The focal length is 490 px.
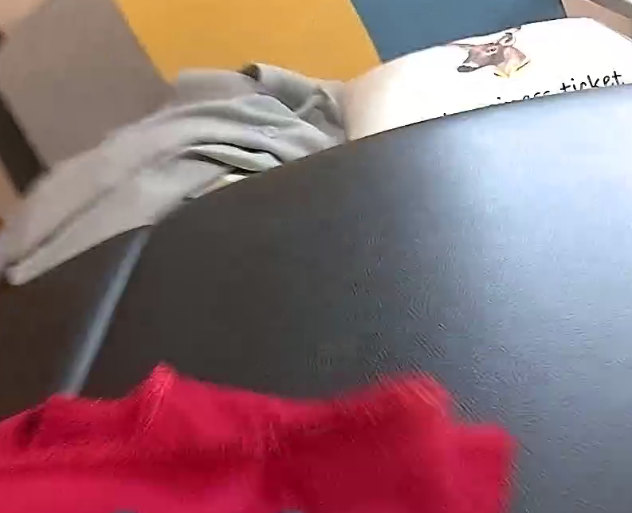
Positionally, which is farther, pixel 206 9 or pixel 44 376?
pixel 206 9

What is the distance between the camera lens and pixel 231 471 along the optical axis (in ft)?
0.580

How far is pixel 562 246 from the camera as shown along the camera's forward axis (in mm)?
230

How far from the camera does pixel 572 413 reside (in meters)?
0.165

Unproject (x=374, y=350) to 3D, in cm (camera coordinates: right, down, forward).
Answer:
(2.8, 4.3, 22.8)

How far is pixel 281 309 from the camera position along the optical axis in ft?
0.911

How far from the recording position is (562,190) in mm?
261

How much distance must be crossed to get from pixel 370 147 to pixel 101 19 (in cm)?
73.8

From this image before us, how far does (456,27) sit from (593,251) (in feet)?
2.232

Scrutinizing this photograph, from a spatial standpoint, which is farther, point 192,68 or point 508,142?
point 192,68

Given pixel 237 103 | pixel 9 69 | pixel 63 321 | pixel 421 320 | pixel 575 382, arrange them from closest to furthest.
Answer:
1. pixel 575 382
2. pixel 421 320
3. pixel 63 321
4. pixel 237 103
5. pixel 9 69

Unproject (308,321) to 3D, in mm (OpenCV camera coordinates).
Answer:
(-4, 35, 262)

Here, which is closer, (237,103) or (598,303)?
(598,303)

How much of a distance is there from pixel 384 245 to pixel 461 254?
0.049m

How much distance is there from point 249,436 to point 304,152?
0.580 m

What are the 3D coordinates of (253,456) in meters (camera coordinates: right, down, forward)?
(-0.023, 0.077, 0.177)

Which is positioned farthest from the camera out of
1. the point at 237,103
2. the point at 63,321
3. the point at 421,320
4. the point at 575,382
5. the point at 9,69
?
the point at 9,69

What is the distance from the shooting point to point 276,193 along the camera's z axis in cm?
38.9

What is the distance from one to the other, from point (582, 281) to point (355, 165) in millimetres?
203

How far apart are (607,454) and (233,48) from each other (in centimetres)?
85.3

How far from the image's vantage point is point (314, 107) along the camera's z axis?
0.782 m

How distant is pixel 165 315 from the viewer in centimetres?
32.6

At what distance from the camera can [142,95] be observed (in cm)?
90.0
